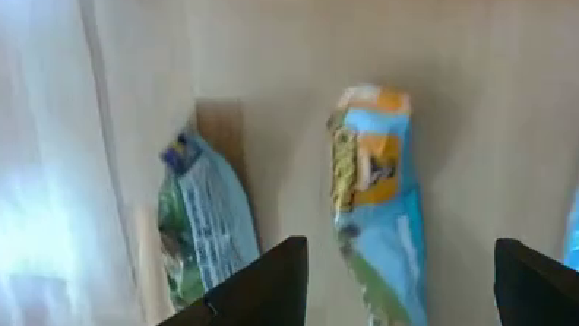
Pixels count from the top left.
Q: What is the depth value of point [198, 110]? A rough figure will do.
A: The distance between the lens and point [198, 110] is 23 centimetres.
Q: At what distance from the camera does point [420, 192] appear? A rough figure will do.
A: Looking through the camera, point [420, 192] is about 20 centimetres away.
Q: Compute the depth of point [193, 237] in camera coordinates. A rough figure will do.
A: Along the camera's viewing axis, point [193, 237] is 21 centimetres out.
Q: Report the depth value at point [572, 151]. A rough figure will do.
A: Looking through the camera, point [572, 151] is about 17 centimetres away.
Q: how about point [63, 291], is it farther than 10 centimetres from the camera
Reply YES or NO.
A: YES.
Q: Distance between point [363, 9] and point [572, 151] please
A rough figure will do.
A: From point [363, 9] to point [572, 151] it is 10 centimetres.
